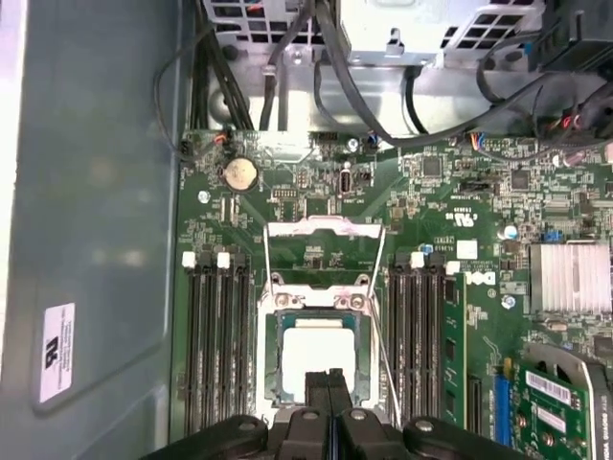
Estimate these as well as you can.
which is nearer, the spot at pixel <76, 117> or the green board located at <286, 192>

the spot at pixel <76, 117>

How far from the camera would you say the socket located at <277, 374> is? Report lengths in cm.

23.2 cm

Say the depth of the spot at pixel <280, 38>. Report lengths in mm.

251 mm

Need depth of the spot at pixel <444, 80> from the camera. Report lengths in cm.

26.5 cm

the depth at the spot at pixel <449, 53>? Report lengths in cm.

26.2 cm

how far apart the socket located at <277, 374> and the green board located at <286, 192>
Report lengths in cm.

11.3 cm

